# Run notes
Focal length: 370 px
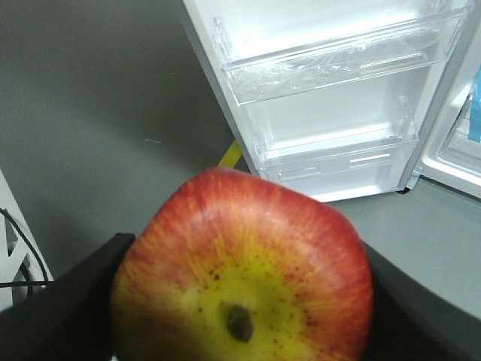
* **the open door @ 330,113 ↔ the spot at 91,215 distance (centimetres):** 97
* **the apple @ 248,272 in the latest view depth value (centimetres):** 9
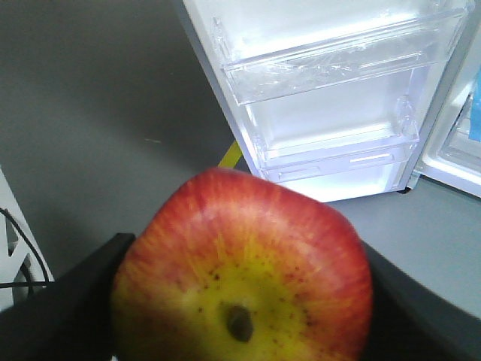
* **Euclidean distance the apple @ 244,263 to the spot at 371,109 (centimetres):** 63
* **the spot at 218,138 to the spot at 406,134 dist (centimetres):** 74
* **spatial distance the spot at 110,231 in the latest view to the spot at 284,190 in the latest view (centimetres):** 124
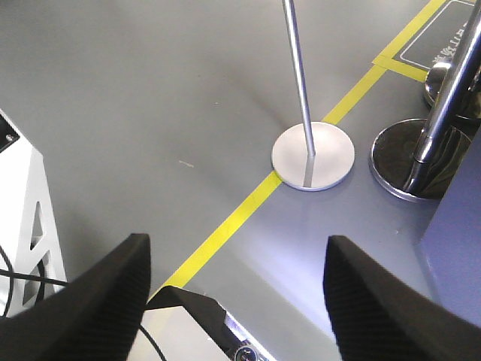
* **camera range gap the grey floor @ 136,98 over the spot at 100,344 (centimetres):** 159
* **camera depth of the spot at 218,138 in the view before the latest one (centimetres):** 128
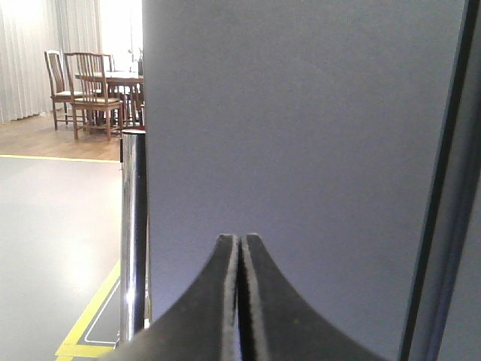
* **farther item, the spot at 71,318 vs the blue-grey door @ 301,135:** spot at 71,318
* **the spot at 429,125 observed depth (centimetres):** 47
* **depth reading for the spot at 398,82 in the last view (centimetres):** 46
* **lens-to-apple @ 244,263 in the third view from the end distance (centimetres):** 9
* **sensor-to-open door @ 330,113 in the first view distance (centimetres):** 66
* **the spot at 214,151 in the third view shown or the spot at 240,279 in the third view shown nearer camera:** spot at 240,279 in the third view shown
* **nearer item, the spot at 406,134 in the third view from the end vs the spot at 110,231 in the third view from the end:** spot at 406,134 in the third view from the end
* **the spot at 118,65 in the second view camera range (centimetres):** 160
